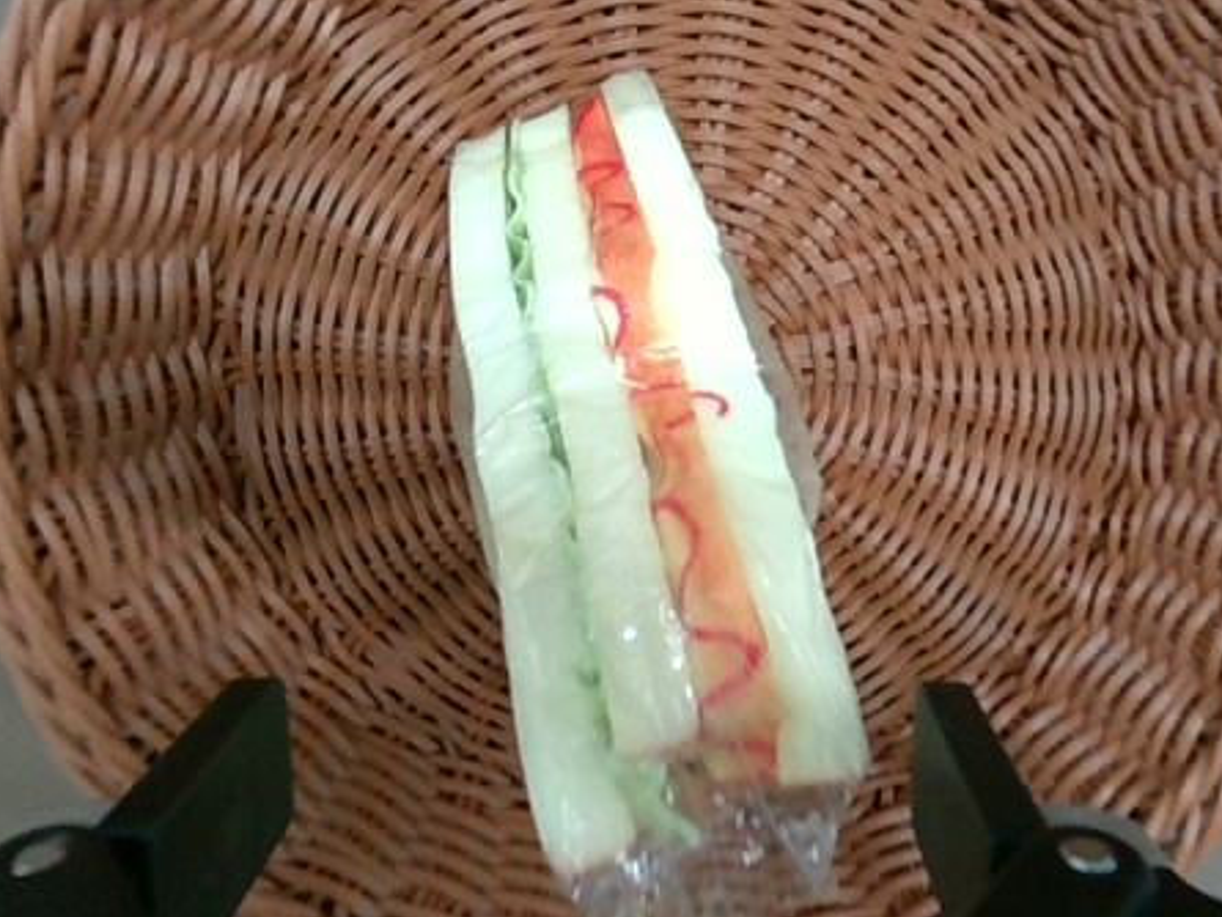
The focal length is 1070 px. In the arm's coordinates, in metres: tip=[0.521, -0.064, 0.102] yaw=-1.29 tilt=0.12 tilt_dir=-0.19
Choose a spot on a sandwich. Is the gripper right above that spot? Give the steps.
Sandwich: at (630, 542)
Spot straight below the gripper: (609, 701)
Gap right in the image ≈ 0.004 m
Gap up in the image ≈ 0.024 m
Image right, in the arm's axes = (cos(yaw), sin(yaw)) = (cos(-1.29), sin(-1.29)) = (0.277, -0.961)
Image up, in the arm's axes = (-sin(yaw), cos(yaw)) = (0.961, 0.277)
Move = gap right × image right + gap up × image up = 0.004 × (0.277, -0.961) + 0.024 × (0.961, 0.277) = (0.024, 0.003) m
New position = tip + move = (0.521, -0.064) + (0.024, 0.003) = (0.545, -0.061) m
Length of the move = √(0.024² + 0.003²) = 0.024 m
Lined up (within 0.02 m)? 0.024 ≥ 0.02, so no
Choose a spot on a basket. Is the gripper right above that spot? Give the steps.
Basket: at (1121, 100)
Spot straight below the gripper: (609, 701)
Gap right in the image ≈ 0.117 m
Gap up in the image ≈ 0.105 m
Image right, in the arm's axes = (cos(yaw), sin(yaw)) = (cos(-1.29), sin(-1.29)) = (0.277, -0.961)
Image up, in the arm's axes = (-sin(yaw), cos(yaw)) = (0.961, 0.277)
Move = gap right × image right + gap up × image up = 0.117 × (0.277, -0.961) + 0.105 × (0.961, 0.277) = (0.133, -0.083) m
New position = tip + move = (0.521, -0.064) + (0.133, -0.083) = (0.654, -0.147) m
Length of the move = √(0.133² + (-0.083)²) = 0.157 m
Lined up (within 0.02 m)? 0.157 ≥ 0.02, so no
